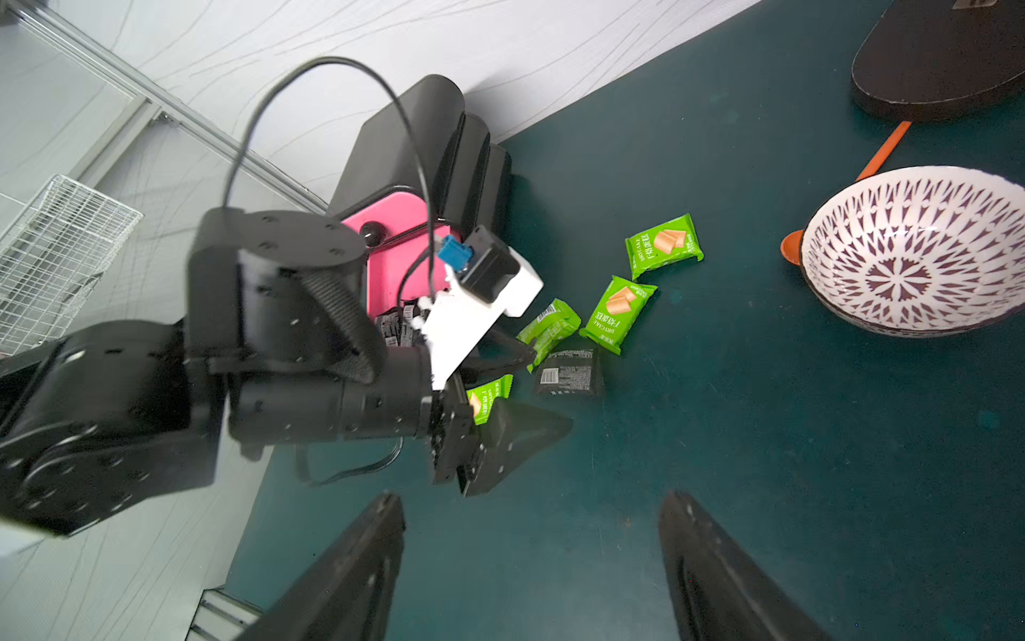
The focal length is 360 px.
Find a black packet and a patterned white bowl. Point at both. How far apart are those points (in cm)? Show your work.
Black packet: at (567, 372), depth ≈ 38.0 cm
Patterned white bowl: at (913, 245), depth ≈ 26.3 cm
Offset across the image ≈ 26.0 cm
Depth offset = 38.0 − 26.3 = 11.7 cm
Straight-line distance = √(offset across the image² + depth offset²) = √(26.0² + 11.7²) = 28.5 cm
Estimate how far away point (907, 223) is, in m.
0.264
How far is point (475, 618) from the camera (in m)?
0.345
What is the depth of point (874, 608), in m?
0.219
